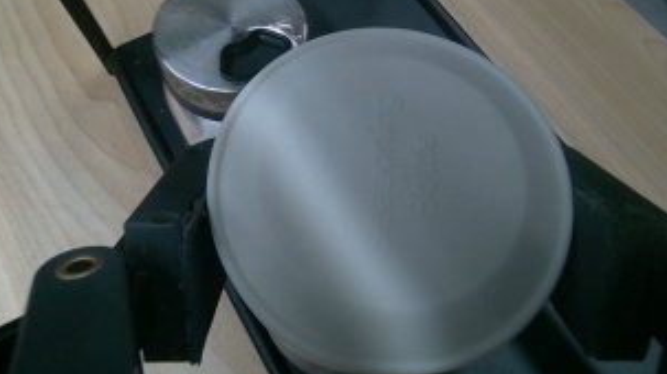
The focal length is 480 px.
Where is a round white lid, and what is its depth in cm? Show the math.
Position in the image: (390, 183)
Opposite edges: (210, 202), (571, 202)
Span in pixels = 571 - 210 = 361 px
Real span ~ 5.5 cm
Depth = focal length * real span / span in pixels = 480 * 5.5 / 361 = 7.3 cm
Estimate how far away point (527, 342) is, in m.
0.232
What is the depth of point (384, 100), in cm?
7.5
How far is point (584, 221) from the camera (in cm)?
7.4
